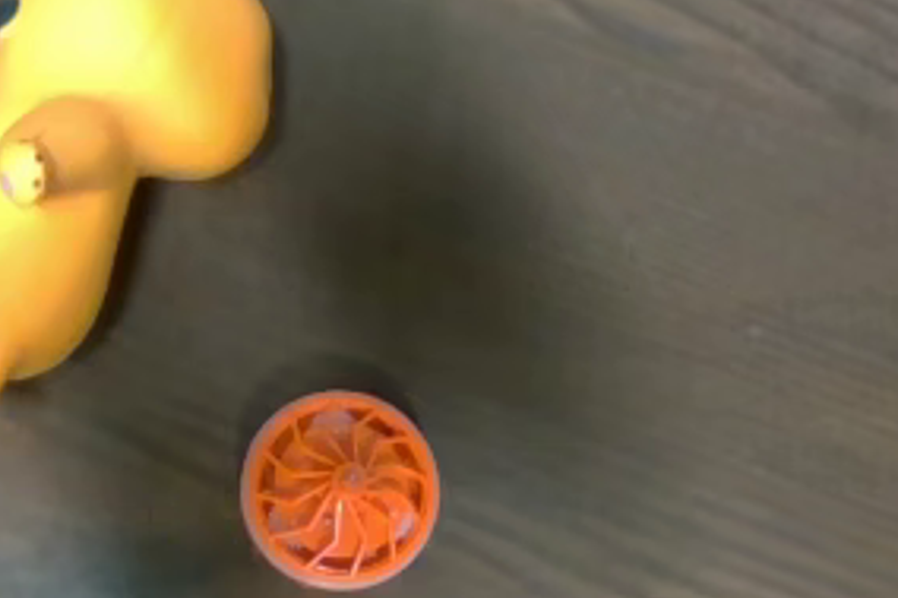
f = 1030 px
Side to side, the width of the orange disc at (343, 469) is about 0.051 m.
